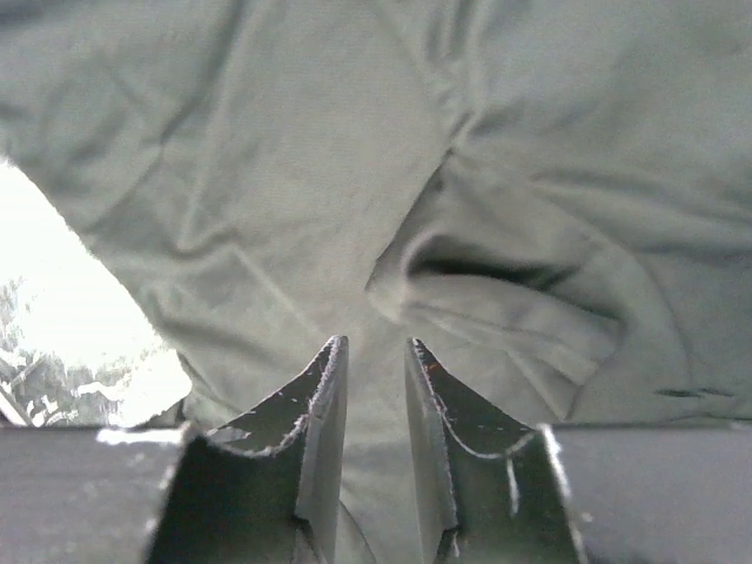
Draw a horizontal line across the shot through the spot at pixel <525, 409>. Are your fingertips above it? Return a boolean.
True.
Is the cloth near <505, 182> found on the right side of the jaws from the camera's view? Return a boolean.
true
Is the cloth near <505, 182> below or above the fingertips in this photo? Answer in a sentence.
In the photo, the cloth near <505, 182> is above the fingertips.
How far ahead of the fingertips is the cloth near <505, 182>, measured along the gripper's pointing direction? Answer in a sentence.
The approach-axis offset between the TCP and the cloth near <505, 182> is 8.9 cm.
